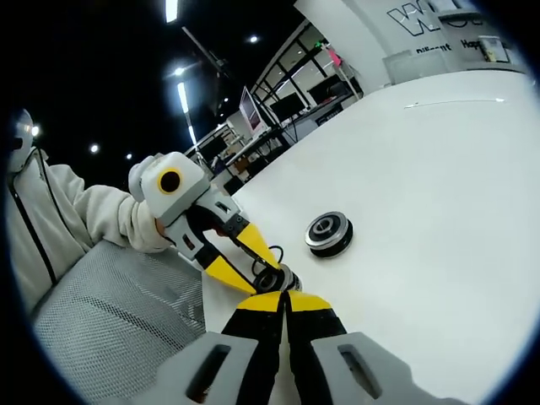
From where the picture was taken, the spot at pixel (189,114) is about 3.4 m away.
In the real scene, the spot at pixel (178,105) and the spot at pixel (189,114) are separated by 0.5 m, point to point.
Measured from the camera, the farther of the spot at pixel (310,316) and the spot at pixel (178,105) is the spot at pixel (178,105).
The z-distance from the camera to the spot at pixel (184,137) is 4.5 m.
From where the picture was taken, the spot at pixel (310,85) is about 3.3 m away.
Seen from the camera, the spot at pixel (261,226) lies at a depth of 0.3 m.
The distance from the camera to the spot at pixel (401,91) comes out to 0.5 m.
